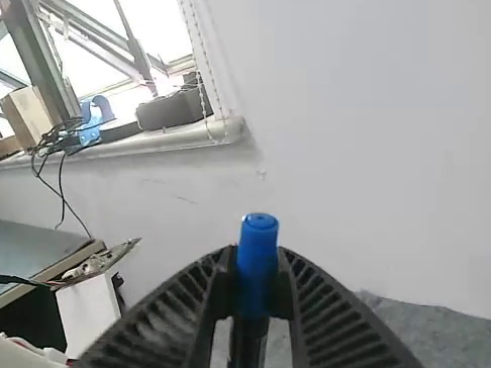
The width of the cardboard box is 0.129 m.
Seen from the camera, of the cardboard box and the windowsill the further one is the cardboard box.
